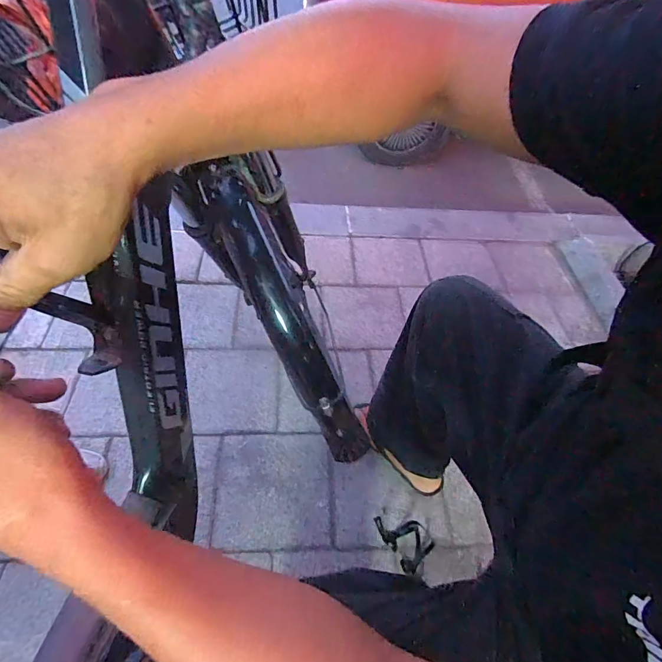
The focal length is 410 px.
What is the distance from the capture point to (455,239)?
1.493m

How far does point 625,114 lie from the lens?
0.256m

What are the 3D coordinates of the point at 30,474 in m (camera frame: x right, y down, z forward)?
(-0.152, 0.073, 0.210)

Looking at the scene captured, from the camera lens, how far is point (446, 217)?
5.143 ft

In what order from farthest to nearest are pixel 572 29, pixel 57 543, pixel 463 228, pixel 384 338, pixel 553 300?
pixel 463 228 → pixel 553 300 → pixel 384 338 → pixel 572 29 → pixel 57 543

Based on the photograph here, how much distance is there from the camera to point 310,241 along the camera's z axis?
1.438m

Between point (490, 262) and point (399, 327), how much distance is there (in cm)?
46.9

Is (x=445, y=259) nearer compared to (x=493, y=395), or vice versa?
(x=493, y=395)

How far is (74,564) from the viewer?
0.716 feet

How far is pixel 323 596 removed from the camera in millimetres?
306

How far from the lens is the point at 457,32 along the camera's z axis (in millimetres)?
274

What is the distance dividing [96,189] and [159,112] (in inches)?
2.17

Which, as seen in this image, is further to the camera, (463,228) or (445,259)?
(463,228)

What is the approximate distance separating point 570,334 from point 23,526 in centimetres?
131.5

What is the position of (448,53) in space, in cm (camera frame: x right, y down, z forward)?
(7.8, -18.3, 27.2)

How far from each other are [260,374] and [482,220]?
1.043m

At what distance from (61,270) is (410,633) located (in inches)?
15.07

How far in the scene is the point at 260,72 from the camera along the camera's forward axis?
0.831 ft

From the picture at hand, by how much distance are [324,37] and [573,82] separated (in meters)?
0.156

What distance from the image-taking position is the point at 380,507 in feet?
2.958

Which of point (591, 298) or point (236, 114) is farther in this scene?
point (591, 298)

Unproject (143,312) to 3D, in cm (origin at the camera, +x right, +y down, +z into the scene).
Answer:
(-17.4, -1.7, 38.2)

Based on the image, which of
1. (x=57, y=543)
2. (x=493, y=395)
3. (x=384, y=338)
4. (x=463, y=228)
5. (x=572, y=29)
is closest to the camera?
(x=57, y=543)
